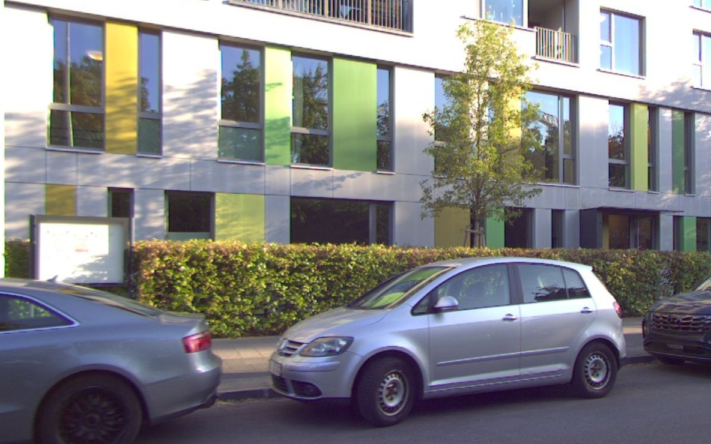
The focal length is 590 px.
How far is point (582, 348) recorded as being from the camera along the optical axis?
20.7 ft

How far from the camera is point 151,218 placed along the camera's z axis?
48.3ft

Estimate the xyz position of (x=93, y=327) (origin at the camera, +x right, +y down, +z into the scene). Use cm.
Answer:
(-197, 78, 474)

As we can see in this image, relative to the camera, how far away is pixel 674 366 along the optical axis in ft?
26.1

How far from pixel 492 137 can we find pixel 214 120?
274 inches

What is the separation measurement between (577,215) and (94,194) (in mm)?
13844

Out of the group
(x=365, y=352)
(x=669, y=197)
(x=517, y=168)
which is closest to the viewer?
(x=365, y=352)

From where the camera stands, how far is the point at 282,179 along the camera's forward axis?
51.7 feet

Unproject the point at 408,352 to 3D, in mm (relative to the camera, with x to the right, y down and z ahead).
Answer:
(509, 1191, 5552)

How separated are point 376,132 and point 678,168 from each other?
11042mm

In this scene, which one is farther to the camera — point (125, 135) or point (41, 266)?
point (125, 135)

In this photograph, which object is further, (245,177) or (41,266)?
(245,177)

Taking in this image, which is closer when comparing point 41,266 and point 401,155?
point 41,266

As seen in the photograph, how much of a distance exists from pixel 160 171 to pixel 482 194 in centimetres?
782

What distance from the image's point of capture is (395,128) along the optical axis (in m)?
16.9

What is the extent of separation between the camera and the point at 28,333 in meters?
4.63

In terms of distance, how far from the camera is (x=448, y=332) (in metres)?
5.71

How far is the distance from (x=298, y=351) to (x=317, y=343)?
0.75ft

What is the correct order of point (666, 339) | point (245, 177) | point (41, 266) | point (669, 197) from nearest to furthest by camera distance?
point (666, 339) < point (41, 266) < point (245, 177) < point (669, 197)

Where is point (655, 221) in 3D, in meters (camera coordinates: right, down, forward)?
(10.71, -0.04, 20.00)

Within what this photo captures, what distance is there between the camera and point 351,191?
1636cm

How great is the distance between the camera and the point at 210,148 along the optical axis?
15.2 meters

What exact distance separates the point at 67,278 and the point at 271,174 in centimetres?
612
